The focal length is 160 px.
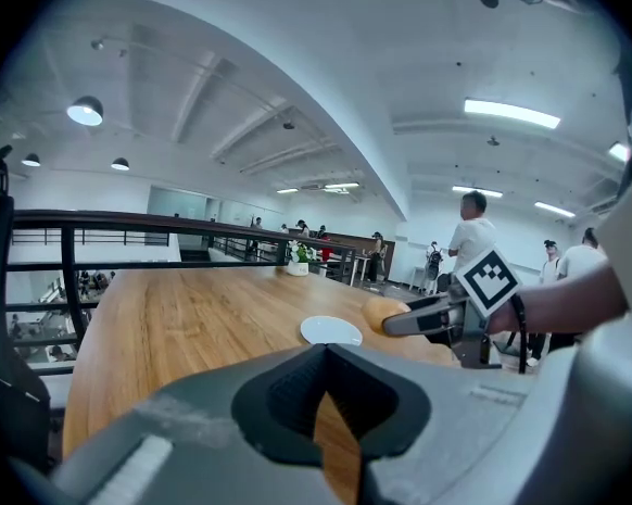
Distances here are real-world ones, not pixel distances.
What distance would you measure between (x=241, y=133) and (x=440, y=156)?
16.575 ft

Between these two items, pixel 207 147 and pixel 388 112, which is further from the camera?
pixel 207 147

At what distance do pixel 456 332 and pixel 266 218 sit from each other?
6709 millimetres

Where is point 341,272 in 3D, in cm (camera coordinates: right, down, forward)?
(36.6, 28.1, 231.6)

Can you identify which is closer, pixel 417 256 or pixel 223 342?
pixel 223 342

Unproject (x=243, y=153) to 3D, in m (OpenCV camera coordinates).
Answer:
(-2.520, -3.470, 5.000)

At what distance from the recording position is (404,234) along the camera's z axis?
475.1cm

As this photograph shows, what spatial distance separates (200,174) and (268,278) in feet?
21.39

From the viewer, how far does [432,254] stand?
140.37 inches

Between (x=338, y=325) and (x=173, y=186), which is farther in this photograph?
(x=173, y=186)

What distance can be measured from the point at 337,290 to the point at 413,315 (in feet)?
1.93

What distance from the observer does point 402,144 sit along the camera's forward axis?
3.07 metres

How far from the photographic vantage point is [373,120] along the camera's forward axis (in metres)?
1.94

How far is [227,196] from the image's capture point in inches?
231.49

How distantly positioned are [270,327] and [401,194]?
13.768ft

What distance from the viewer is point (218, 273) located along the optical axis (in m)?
0.69

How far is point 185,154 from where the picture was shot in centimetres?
438.2

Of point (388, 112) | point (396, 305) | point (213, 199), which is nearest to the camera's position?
point (396, 305)

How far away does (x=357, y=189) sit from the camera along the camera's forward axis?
5548mm

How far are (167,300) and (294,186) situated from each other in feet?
21.24

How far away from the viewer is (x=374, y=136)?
2045 mm

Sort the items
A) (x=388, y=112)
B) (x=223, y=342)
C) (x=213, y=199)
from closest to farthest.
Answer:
(x=223, y=342)
(x=388, y=112)
(x=213, y=199)

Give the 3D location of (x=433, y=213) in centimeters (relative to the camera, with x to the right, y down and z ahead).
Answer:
(353.0, -120.3, 423.7)
